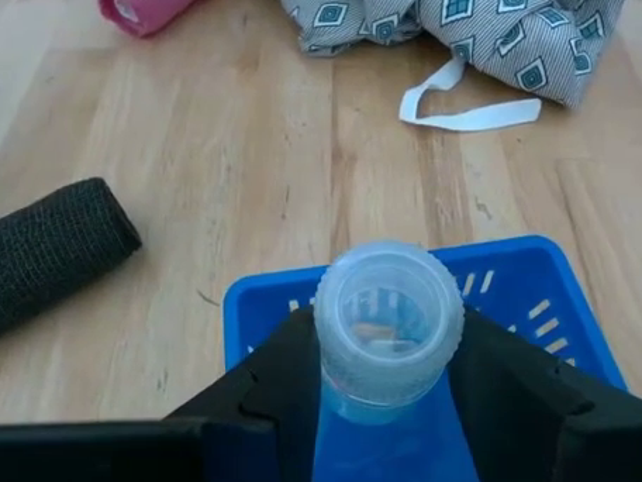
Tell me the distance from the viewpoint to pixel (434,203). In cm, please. Estimated at 22.5 cm.
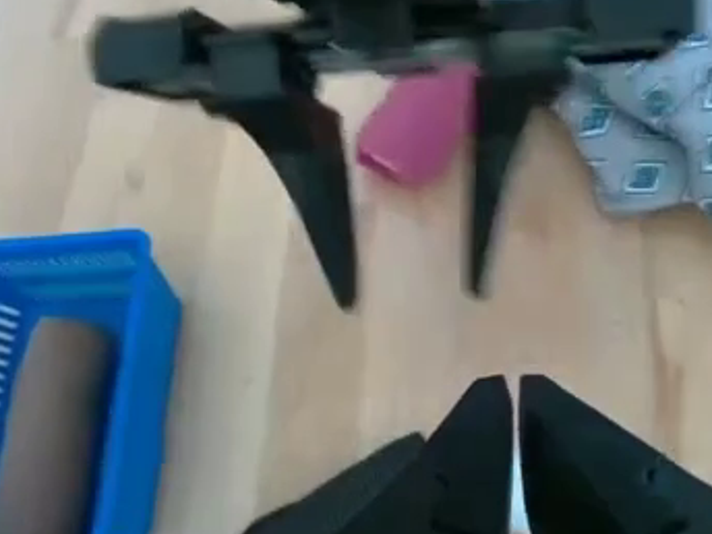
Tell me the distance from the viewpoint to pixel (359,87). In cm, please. Estimated at 39.6 cm.
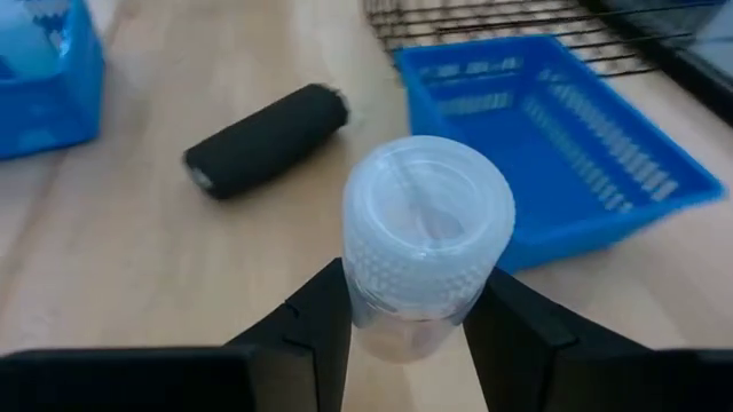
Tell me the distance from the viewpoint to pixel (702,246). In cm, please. Estimated at 22.2 cm.
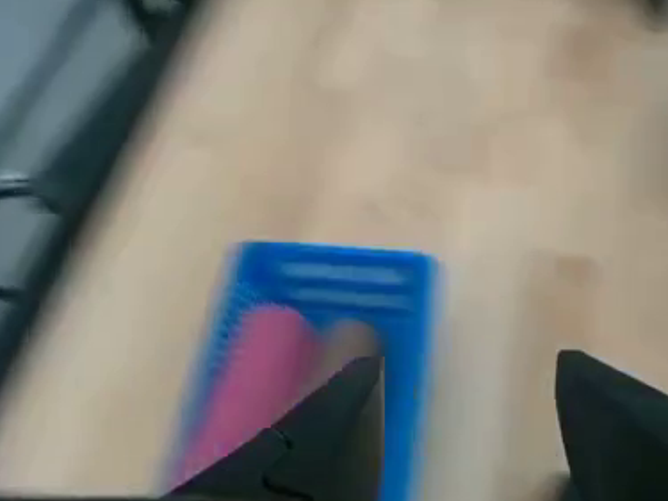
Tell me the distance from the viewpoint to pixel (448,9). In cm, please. Estimated at 47.3 cm.
